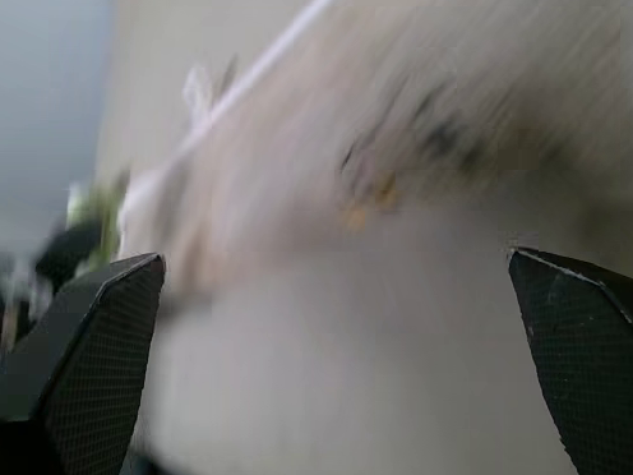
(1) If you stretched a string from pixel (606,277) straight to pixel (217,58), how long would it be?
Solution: roughly 26.2 cm
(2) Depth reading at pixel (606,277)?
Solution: About 7.6 cm from the camera.
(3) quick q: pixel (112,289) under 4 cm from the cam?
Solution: No
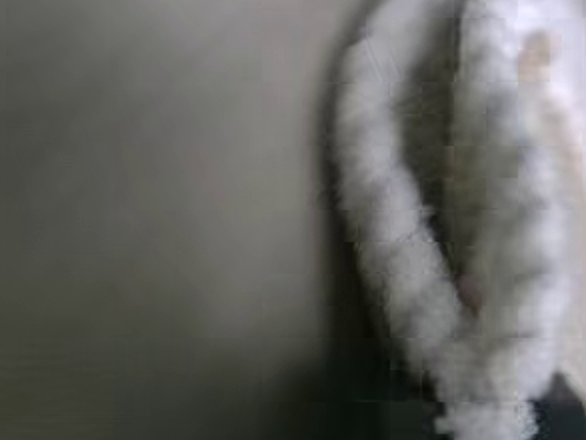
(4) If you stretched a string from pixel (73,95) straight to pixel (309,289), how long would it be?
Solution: roughly 3.5 cm
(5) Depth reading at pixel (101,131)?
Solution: About 8.5 cm from the camera.
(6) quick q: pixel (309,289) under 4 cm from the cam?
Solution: No
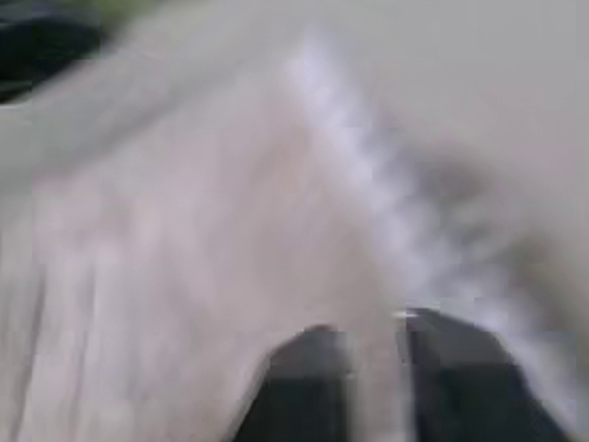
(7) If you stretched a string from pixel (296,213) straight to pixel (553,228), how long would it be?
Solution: roughly 6.2 cm
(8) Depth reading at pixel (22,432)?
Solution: About 14.4 cm from the camera.
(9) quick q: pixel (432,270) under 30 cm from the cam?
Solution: Yes
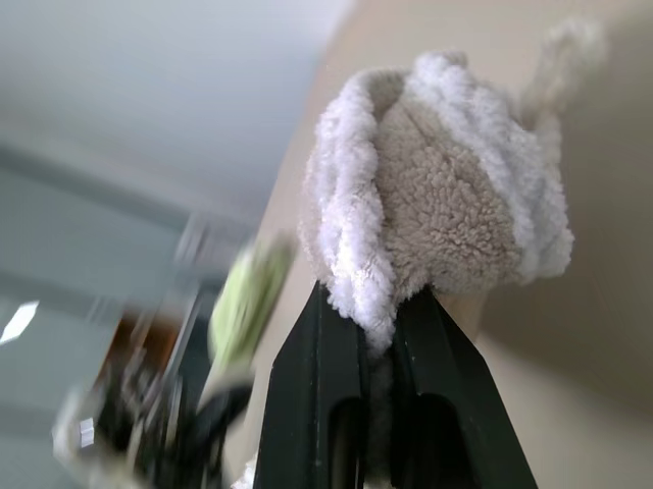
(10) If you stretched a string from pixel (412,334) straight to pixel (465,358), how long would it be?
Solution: roughly 0.9 cm
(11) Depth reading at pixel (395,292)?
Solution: About 6.7 cm from the camera.
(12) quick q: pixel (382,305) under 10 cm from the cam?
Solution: Yes
